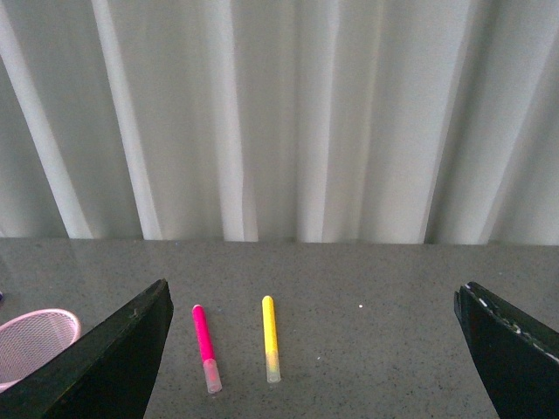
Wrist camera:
Operator: What's the spatial distance between the spot at pixel (x=179, y=69) and the spot at pixel (x=200, y=231) (cm)? Digits only.
Robot: 30.6
Operator: Would you say the spot at pixel (x=200, y=231) or the spot at pixel (x=179, y=69) is farther from the camera?
Robot: spot at pixel (x=200, y=231)
Operator: What's the depth of the spot at pixel (x=110, y=277) in this frame (cm)? Digits only.
Robot: 55.9
Operator: What distance separates the spot at pixel (x=481, y=90) from the camera (cm)? Digits only.
Robot: 52.9
Operator: Need depth of the spot at pixel (x=542, y=296) from the camera. Report lengths in cm. Digits only.
Robot: 51.9
Operator: Is distance camera to the spot at pixel (x=328, y=186) smaller than 100 cm? (yes/no)
Robot: yes
Operator: Find the depth of the spot at pixel (x=309, y=283). Report lengths in cm. Digits only.
Robot: 54.6
Operator: What's the length of the vector from the spot at pixel (x=542, y=296) to the spot at pixel (x=481, y=90) (cm)? Digits only.
Robot: 32.6
